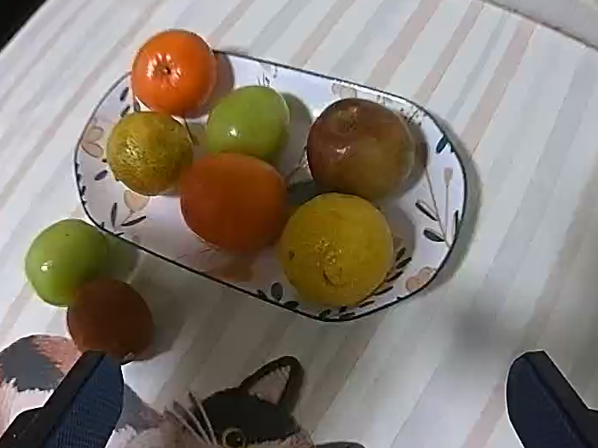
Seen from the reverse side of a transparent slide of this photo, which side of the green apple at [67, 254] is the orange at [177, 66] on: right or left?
left
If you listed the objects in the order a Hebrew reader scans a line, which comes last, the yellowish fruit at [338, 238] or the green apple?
the green apple
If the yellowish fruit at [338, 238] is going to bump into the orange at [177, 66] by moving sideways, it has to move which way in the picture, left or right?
left
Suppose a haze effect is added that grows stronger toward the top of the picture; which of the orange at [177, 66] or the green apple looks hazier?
the orange
